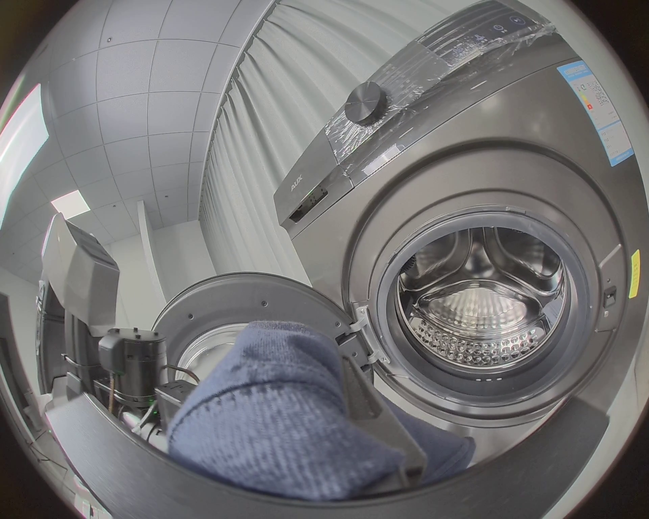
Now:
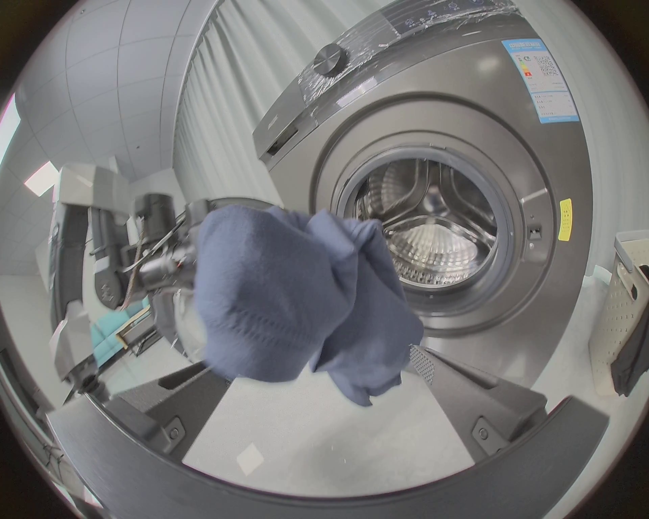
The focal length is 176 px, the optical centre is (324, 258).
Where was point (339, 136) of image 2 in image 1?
[382, 200]
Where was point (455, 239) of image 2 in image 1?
[504, 302]
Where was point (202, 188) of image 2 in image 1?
[224, 243]
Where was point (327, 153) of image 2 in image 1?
[365, 221]
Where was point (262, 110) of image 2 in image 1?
[283, 168]
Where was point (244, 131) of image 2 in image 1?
[267, 192]
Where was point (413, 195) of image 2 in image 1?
[453, 257]
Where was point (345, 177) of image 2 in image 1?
[389, 252]
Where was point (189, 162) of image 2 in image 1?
[214, 217]
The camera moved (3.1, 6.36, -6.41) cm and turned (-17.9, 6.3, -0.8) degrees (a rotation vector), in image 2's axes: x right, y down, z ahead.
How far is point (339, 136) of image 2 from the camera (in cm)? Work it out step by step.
In image 1: (382, 200)
Lens distortion: too large to triangulate
Estimated depth ≈ 26.5 cm
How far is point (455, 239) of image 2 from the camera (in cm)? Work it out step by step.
In image 1: (504, 302)
Lens distortion: too large to triangulate
Estimated depth ≈ 47.7 cm
